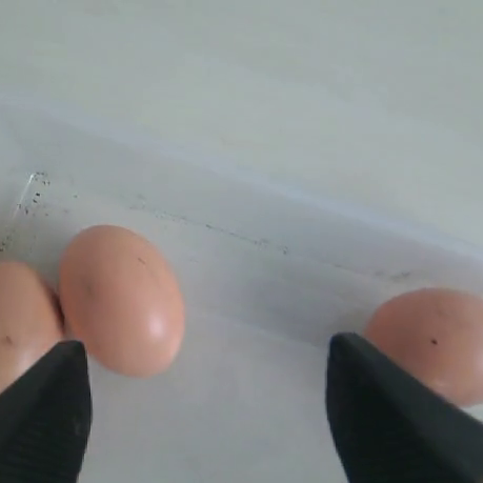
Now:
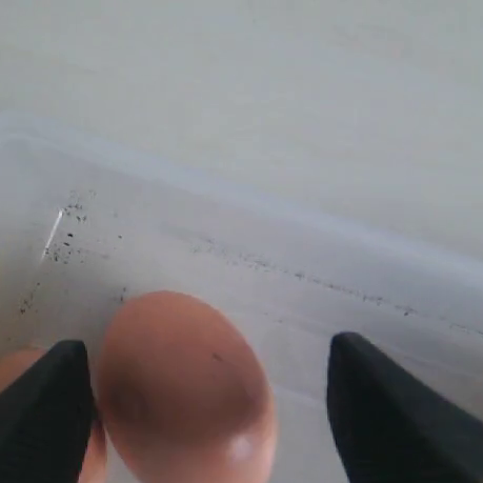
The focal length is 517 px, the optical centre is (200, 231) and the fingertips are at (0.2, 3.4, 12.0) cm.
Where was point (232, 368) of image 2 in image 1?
[152, 269]
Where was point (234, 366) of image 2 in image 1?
[154, 269]
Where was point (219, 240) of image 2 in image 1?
[150, 199]
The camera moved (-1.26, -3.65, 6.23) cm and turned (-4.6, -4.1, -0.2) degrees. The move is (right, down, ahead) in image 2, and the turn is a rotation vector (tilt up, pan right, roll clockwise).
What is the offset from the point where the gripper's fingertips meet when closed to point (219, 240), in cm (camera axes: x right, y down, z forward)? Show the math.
Same point in image 1: (150, 199)
Lens distortion: small
Corrected for the turn = (150, 199) rotated by (4.6, 4.1, 0.2) degrees = (187, 157)
Disparity in y = 157 - 240 = -83 px
Pixels from centre = 157 - 231 = -74 px
Depth = (focal length * move down - pixels from centre * move ahead) / disparity = (517 * (-3.65) - (-74) * 6.23) / (-83) = (-1887.05 - (-461.02)) / (-83) = -1426.03 / (-83) = 17.2 cm
Right of the camera = (x - centre x) * depth / focal length = (219 - 200) * 17.2 / 517 = 0.6 cm
Down from the camera = (y - centre y) * depth / focal length = (240 - 231) * 17.2 / 517 = 0.3 cm
Offset = (right, down, depth) - fingertips = (0.6, 0.3, 17.2) - (0.2, 3.4, 12.0) = (0.4, -3.1, 5.2) cm
Between the fingers? no
